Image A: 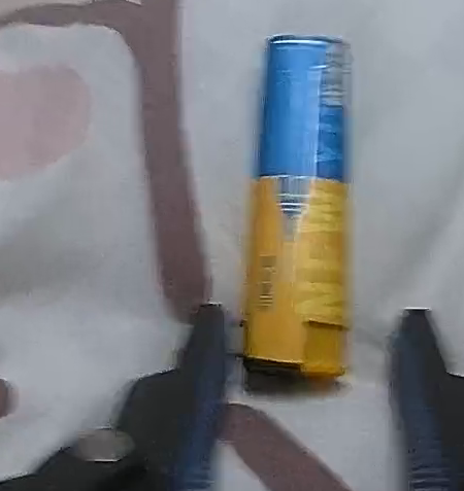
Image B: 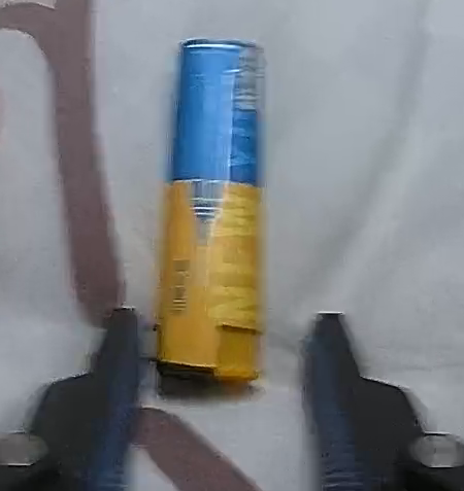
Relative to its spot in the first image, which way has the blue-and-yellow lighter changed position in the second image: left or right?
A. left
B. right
A
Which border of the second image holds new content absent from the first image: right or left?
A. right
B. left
A
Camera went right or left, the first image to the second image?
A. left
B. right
B
